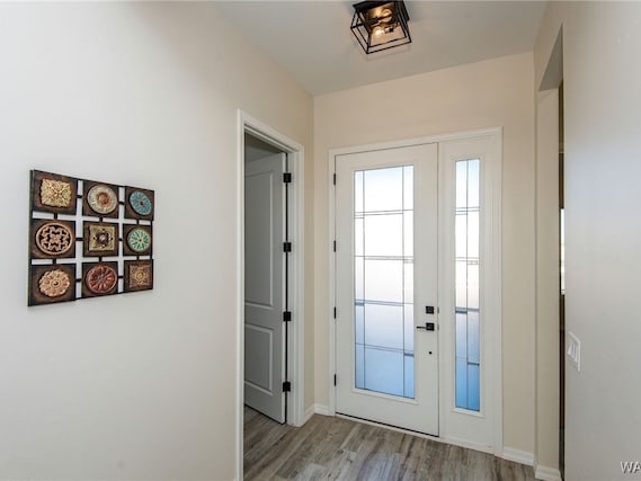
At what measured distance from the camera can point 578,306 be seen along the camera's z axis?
1.30m

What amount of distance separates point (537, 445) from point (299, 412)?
5.64 feet

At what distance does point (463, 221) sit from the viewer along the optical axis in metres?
2.46

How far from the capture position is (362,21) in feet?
6.35

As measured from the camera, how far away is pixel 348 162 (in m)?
2.87

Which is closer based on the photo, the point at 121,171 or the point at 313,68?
the point at 121,171

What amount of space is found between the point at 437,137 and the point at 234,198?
162 cm

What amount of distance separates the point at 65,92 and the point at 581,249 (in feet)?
6.65

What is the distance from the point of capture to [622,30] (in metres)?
0.91

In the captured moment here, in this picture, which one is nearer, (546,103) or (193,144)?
(193,144)

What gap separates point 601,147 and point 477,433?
218 centimetres

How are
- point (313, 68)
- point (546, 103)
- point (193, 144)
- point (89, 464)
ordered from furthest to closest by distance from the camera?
point (313, 68) > point (546, 103) > point (193, 144) > point (89, 464)

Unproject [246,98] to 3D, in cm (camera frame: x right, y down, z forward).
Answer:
(-49, -93, 215)

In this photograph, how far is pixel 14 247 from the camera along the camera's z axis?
3.54 feet

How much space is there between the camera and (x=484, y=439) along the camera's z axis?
2.37m

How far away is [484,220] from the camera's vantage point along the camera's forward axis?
93.7 inches

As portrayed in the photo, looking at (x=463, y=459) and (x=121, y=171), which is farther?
(x=463, y=459)

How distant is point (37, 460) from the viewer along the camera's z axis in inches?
44.8

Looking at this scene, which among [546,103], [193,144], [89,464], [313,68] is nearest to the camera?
[89,464]

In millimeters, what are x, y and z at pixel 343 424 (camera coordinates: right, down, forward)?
(191, 1554, 2768)

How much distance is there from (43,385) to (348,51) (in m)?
2.49

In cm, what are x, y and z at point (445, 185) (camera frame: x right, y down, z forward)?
(96, -43, 251)

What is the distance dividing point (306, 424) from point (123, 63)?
9.13ft
